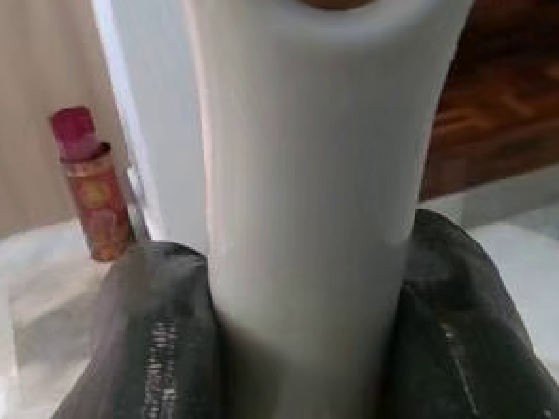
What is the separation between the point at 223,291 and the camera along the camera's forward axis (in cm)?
7.8

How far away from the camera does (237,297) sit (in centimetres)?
7.6

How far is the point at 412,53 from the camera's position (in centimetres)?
6.3

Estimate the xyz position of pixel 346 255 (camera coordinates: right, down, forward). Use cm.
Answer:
(0.6, 0.4, 7.2)

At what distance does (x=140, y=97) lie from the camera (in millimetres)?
1119

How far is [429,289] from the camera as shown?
8.2 cm

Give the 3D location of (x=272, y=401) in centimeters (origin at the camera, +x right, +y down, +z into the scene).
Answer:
(-0.1, 2.0, 8.1)

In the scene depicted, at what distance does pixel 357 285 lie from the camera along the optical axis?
7.4 cm

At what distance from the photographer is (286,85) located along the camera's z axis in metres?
0.062

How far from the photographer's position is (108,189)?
56.27 inches

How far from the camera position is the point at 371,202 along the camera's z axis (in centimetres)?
7.0
